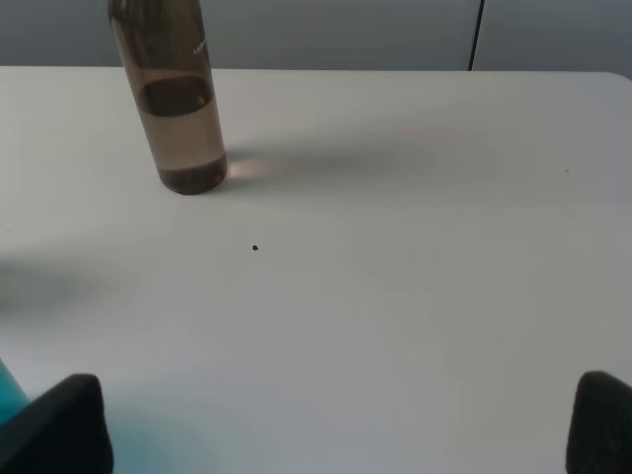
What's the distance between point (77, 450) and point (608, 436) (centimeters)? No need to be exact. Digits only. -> 10
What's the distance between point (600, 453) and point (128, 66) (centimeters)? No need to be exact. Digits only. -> 37
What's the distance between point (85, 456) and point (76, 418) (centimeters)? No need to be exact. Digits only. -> 1
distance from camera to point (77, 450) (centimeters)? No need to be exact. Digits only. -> 11
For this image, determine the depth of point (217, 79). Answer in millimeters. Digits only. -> 601
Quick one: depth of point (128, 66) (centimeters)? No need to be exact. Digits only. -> 40
